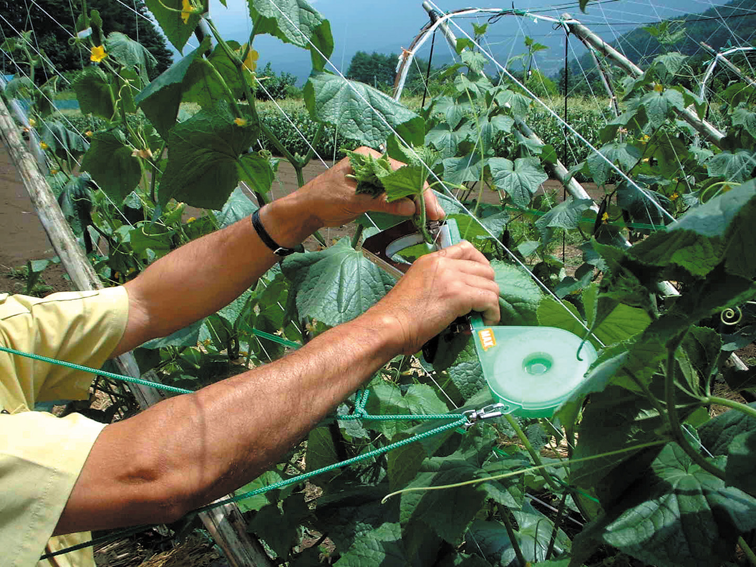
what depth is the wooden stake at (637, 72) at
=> 305.5 cm.
